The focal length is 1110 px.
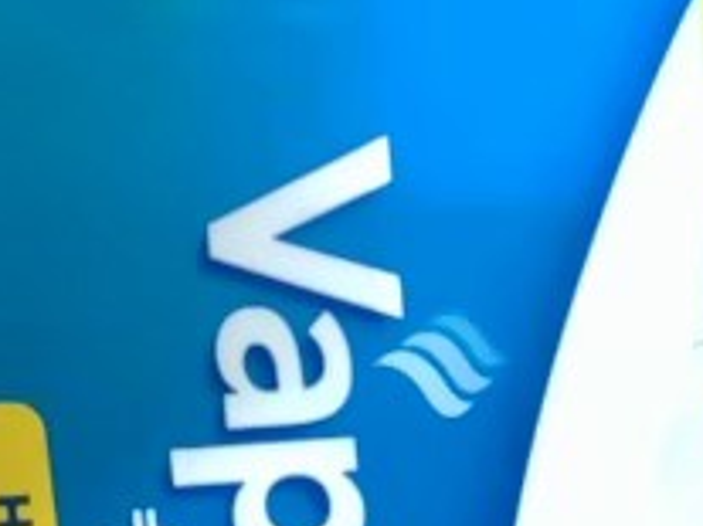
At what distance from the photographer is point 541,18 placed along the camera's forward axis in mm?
66

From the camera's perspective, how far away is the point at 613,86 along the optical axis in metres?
0.067

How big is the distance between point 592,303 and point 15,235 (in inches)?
1.41

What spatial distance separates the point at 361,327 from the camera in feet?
0.227

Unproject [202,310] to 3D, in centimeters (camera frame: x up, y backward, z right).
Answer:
(-0.3, -6.9, -0.9)

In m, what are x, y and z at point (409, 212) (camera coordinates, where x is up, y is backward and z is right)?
(0.003, -0.068, 0.004)

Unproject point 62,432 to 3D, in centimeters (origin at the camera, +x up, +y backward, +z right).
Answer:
(-1.0, -7.0, -1.8)

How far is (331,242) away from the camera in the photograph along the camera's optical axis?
0.068 meters

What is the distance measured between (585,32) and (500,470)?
2.8cm

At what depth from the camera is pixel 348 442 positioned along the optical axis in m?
0.070

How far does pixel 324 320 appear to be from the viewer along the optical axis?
0.226ft

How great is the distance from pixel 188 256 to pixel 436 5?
0.85 inches

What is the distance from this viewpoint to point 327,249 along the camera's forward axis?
0.224 feet

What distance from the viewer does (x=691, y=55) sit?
6.6 cm

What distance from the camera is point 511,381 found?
70 mm
